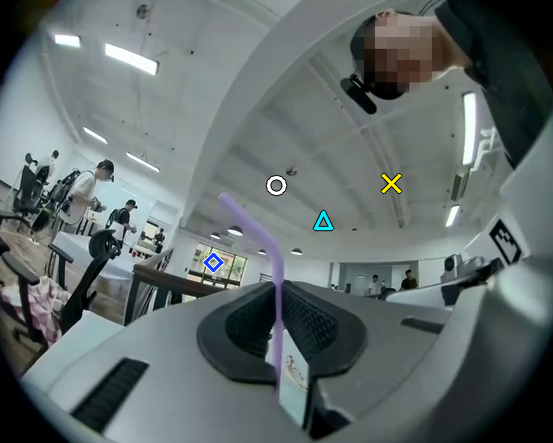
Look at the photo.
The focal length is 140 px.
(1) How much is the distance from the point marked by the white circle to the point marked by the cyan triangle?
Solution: Approx. 2.64 m
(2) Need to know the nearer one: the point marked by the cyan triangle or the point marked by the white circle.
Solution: The point marked by the white circle
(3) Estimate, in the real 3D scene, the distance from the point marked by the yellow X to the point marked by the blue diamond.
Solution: Approx. 7.73 m
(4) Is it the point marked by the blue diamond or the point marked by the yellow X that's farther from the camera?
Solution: The point marked by the blue diamond
